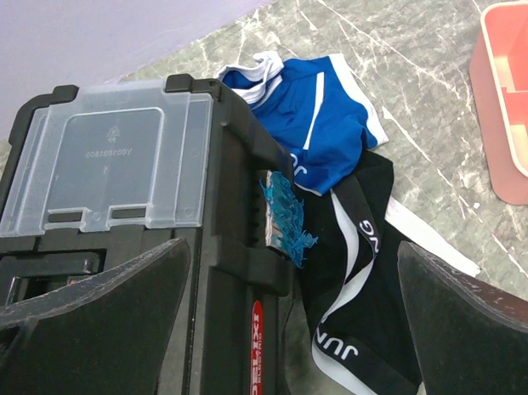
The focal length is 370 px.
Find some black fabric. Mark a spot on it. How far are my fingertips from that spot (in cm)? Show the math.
Where the fingertips would meet: pixel (291, 249), depth ≈ 14.9 cm
Black fabric: pixel (369, 323), depth ≈ 38.1 cm
Forward = object depth - fingertip depth = 38.1 - 14.9 = 23.2 cm
Right of the fingertips ≈ 7.1 cm
Down from the fingertips ≈ 10.4 cm
Total distance = √(forward² + right² + down²) = √(23.2² + 7.1² + 10.4²) = 26.4 cm
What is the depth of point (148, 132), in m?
0.260
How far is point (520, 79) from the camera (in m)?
0.460
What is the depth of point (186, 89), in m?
0.268
